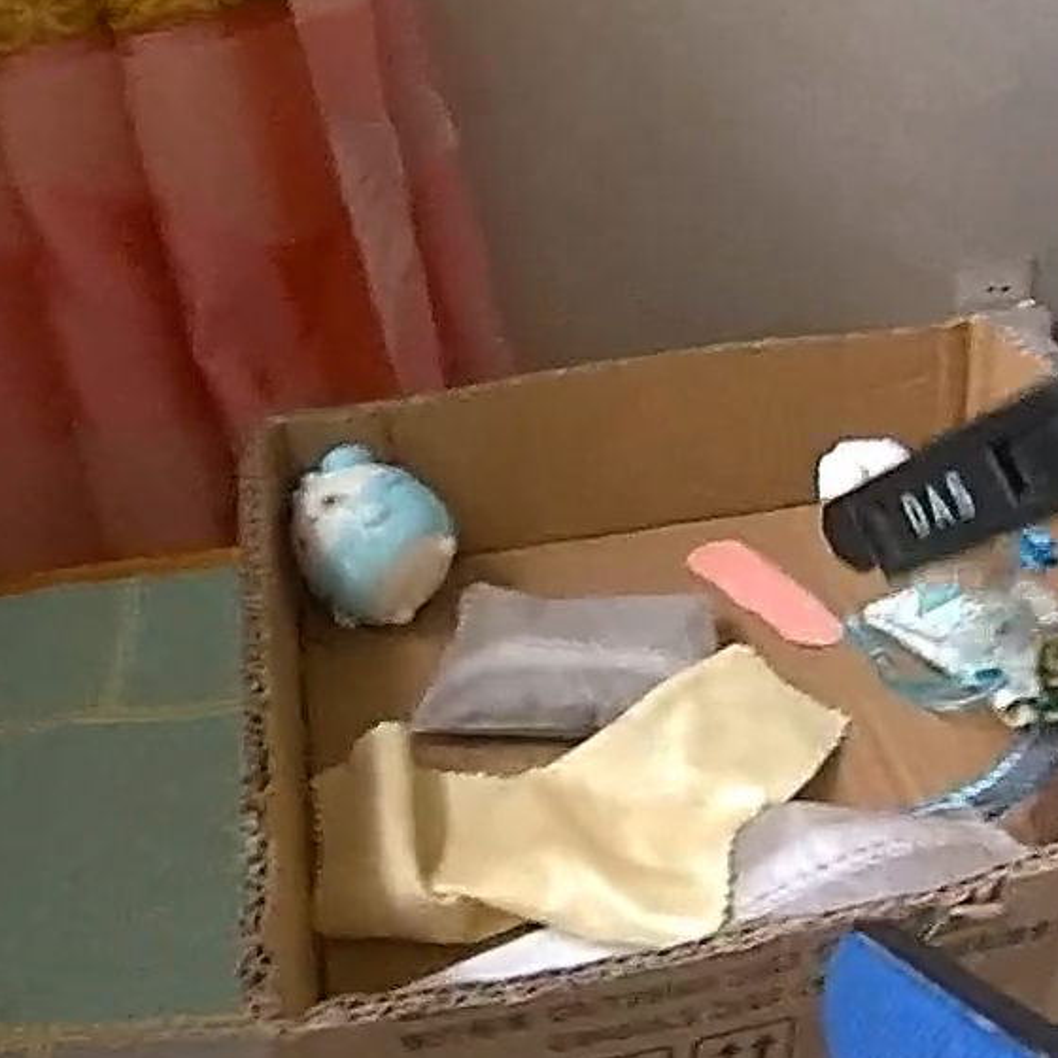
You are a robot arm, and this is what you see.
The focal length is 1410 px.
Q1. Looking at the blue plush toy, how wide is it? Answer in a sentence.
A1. The blue plush toy has a width of 5.3 cm.

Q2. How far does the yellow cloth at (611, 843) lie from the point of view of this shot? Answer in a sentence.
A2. The camera is separated from the yellow cloth at (611, 843) by 32.5 cm.

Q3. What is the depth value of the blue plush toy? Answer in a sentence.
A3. The distance from the camera to the blue plush toy is 41.7 cm.

